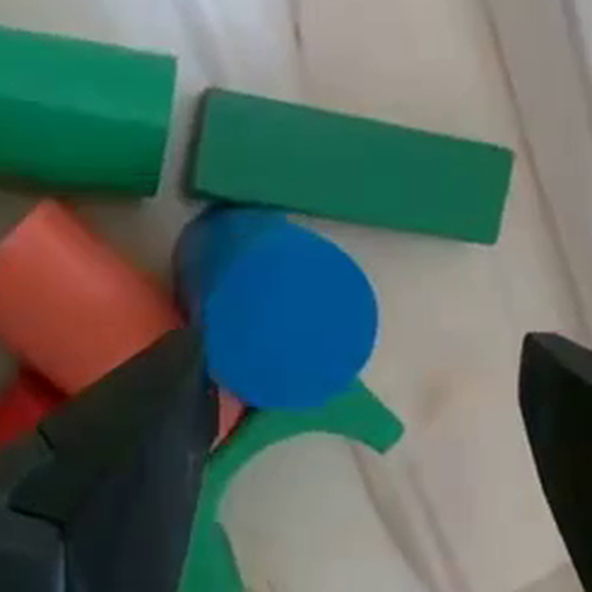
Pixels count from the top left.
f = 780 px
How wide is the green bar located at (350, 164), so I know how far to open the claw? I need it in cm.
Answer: 2.3 cm.
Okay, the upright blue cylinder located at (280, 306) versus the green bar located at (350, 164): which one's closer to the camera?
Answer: The upright blue cylinder.
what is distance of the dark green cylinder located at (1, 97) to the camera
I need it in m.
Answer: 0.144 m.
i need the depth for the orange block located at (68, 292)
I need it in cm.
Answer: 15.1 cm.
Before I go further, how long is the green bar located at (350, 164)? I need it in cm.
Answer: 7.5 cm.
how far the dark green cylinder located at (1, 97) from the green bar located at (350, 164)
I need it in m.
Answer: 0.075 m.
